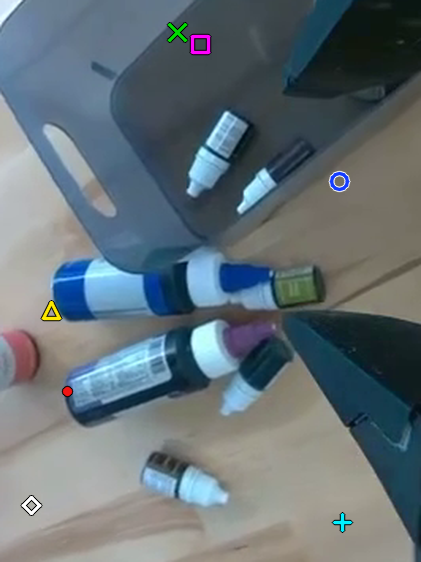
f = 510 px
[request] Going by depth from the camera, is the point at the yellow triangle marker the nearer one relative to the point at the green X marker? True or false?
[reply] False
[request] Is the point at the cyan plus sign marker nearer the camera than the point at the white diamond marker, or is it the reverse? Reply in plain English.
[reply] Of the point at the cyan plus sign marker and the point at the white diamond marker, the shallower in depth is the point at the cyan plus sign marker.
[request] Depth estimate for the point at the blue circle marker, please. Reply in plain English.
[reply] The point at the blue circle marker has a depth from the camera of 10.1 in.
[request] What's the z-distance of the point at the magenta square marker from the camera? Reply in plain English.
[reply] The image puts the point at the magenta square marker at a depth of 10.9 in.
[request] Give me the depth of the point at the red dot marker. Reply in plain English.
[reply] The depth of the point at the red dot marker is 11.4 in.
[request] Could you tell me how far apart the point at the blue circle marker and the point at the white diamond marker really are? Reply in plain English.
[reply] Straight-line distance, the point at the blue circle marker to the point at the white diamond marker: 11.1 in.
